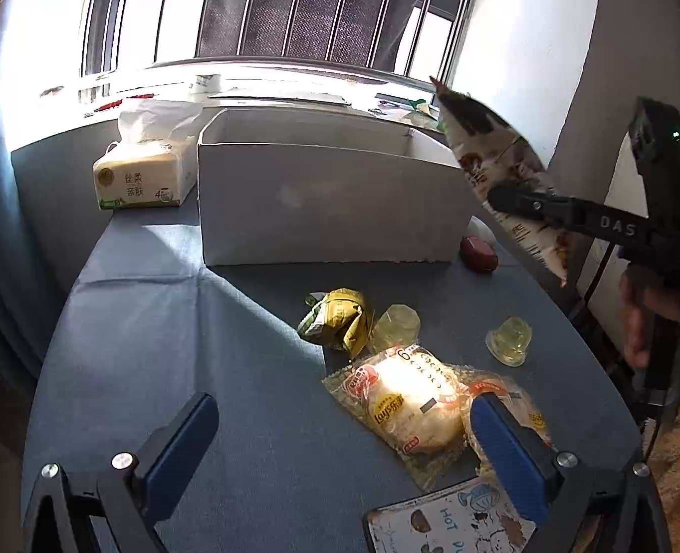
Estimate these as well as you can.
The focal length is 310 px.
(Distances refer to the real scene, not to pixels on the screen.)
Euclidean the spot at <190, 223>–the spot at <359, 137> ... 267 millimetres
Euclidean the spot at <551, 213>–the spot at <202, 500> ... 262 millimetres
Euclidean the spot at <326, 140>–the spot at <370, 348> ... 317 millimetres
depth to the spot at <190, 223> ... 330 millimetres
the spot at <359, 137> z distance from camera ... 425 millimetres
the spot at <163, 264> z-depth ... 266 millimetres
